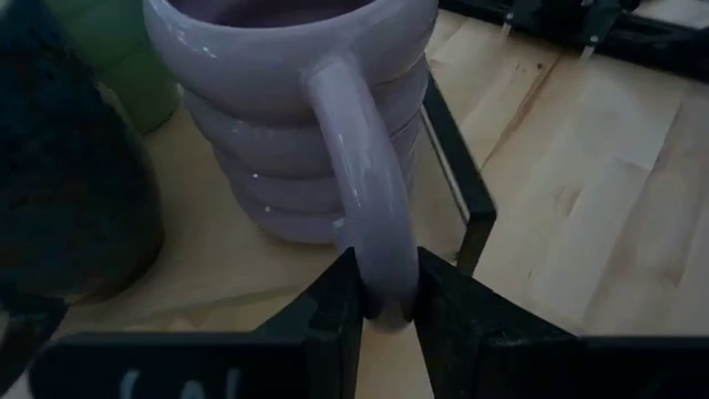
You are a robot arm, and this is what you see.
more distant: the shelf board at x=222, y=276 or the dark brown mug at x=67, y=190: shelf board
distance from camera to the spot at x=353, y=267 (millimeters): 87
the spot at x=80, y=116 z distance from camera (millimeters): 106
